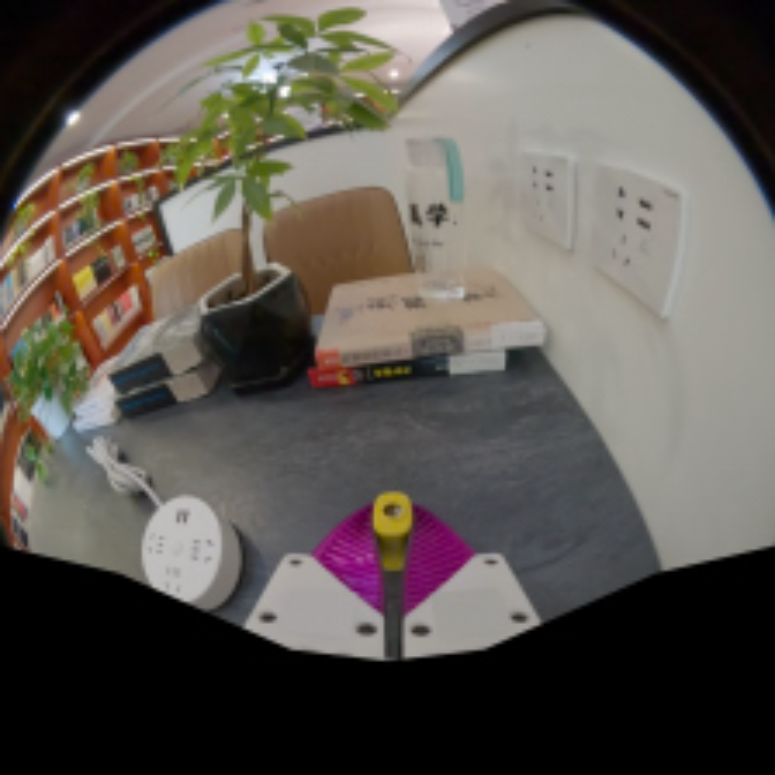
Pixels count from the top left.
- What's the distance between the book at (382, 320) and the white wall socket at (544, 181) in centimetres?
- 22.5 cm
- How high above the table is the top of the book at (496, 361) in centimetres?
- 1.9 cm
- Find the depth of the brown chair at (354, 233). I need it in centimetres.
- 78.5 cm
